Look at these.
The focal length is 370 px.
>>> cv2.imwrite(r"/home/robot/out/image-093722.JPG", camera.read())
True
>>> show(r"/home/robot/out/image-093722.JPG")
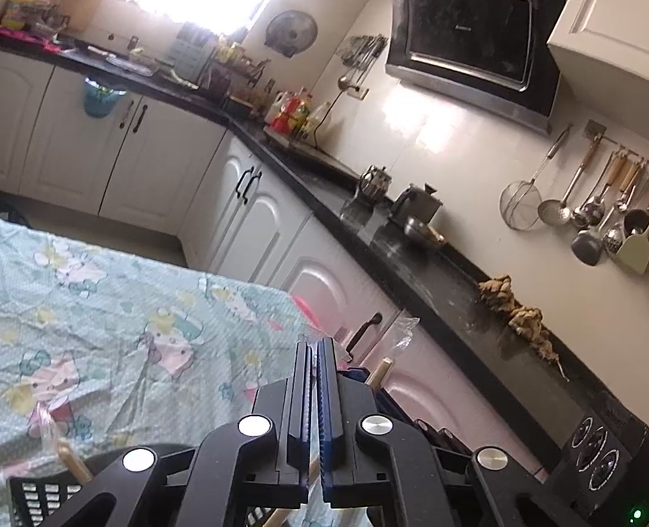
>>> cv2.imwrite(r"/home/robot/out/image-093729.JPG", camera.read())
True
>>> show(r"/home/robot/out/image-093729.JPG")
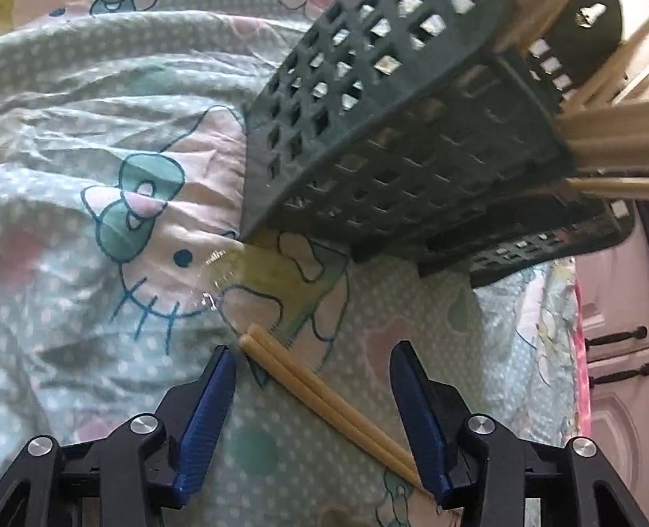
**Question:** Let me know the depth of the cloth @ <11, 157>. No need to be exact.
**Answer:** 3 inches

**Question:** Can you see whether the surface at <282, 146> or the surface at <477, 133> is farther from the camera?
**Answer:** the surface at <282, 146>

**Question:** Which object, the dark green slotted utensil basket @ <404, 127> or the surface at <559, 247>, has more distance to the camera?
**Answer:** the surface at <559, 247>

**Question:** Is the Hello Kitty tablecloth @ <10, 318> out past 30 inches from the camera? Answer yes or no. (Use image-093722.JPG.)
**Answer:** no

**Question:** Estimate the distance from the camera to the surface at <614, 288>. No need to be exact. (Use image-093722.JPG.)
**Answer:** 31 inches

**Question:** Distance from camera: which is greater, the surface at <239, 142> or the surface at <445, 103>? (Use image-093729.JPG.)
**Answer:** the surface at <239, 142>

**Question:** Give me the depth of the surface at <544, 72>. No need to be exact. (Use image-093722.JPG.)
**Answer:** 35 inches

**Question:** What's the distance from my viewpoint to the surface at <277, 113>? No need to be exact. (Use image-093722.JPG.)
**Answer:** 70 inches

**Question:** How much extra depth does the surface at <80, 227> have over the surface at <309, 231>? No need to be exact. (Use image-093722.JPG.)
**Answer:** 16 inches

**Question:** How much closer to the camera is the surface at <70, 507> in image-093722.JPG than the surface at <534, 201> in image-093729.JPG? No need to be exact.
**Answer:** 3 inches

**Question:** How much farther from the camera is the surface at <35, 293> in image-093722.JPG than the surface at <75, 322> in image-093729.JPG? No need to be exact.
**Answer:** 11 inches

